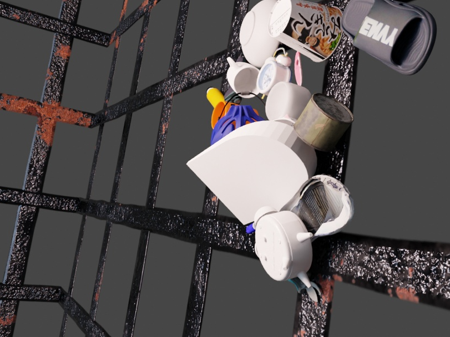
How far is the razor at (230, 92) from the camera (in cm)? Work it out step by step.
Edges: (239, 56), (236, 104)
True size across the view ≈ 13.2 cm
Size in the image = √((239 - 236)² + (104 - 56)²) = 48 px
Focal length ≈ 510 px
Depth = focal length × true size / size in the image = 510 × 13.2 / 48 = 140.2 cm
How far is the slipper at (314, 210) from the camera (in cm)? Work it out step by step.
Edges: (346, 187), (307, 230)
True size across the view ≈ 10.9 cm
Size in the image = √((346 - 307)² + (230 - 187)²) = 58 px
Depth = focal length × true size / size in the image = 510 × 10.9 / 58 = 95.8 cm
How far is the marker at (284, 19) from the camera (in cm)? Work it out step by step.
Edges: (285, 0), (300, 52)
True size across the view ≈ 14.0 cm
Size in the image = √((300 - 285)² + (52 - 0)²) = 54 px
Depth = focal length × true size / size in the image = 510 × 14.0 / 54 = 132.2 cm
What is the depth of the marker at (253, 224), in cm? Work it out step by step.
Edges: (248, 234), (273, 210)
True size across the view ≈ 7.6 cm
Size in the image = √((273 - 248)² + (234 - 210)²) = 35 px
Depth = focal length × true size / size in the image = 510 × 7.6 / 35 = 110.7 cm
